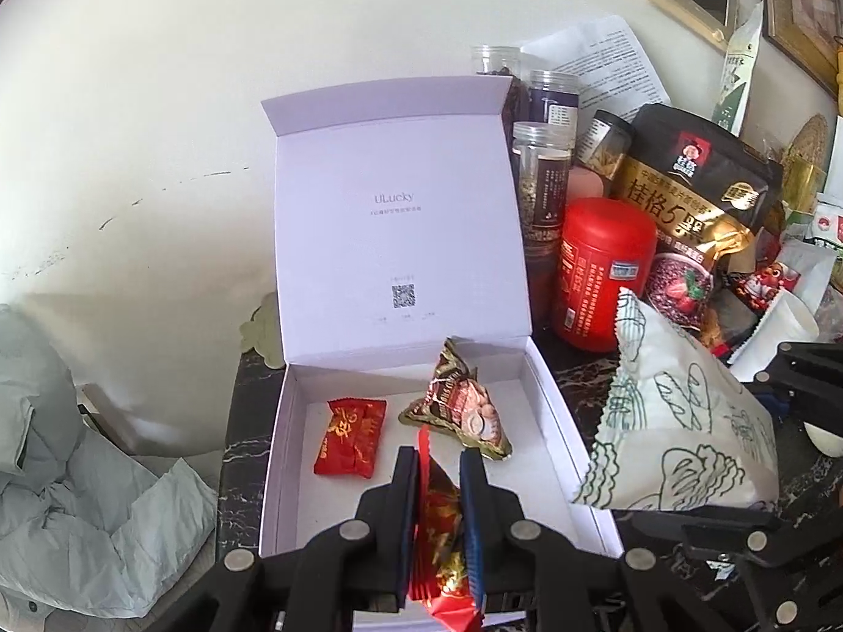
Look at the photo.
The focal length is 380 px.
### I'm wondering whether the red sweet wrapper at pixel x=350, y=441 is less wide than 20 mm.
nope

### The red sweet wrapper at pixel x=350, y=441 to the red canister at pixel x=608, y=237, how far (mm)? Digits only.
291

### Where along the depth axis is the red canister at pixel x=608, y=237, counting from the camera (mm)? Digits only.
310

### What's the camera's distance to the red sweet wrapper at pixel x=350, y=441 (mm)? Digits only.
294

